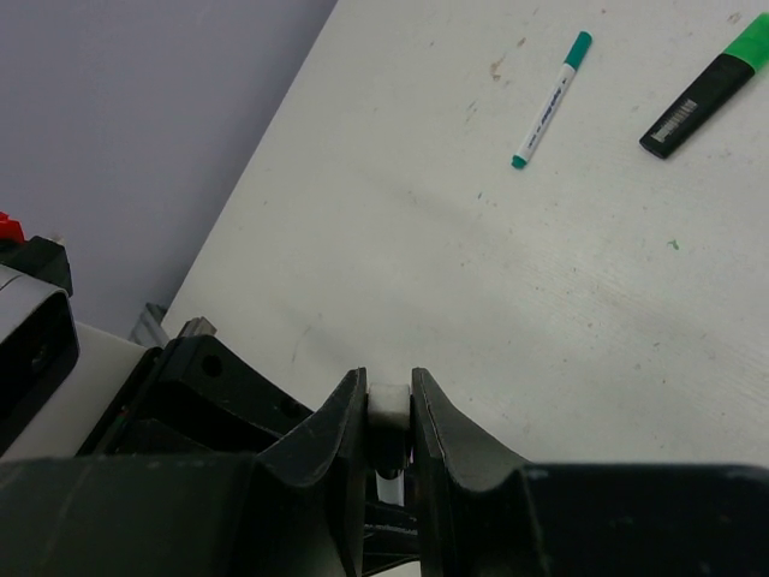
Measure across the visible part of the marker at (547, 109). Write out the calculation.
Real size ≈ 12.2 cm
Endpoints: (517, 167), (587, 34)
Size in the image = √((587 - 517)² + (167 - 34)²) = 150 px
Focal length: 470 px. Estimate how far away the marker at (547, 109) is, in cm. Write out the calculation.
Depth = focal length · real size / size in the image = 470 · 12.2 / 150 = 38.2 cm
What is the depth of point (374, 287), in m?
0.462
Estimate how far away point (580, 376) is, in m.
0.332
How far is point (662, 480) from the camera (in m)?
0.033
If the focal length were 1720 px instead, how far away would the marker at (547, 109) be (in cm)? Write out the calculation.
Depth = focal length · real size / size in the image = 1720 · 12.2 / 150 = 139.9 cm
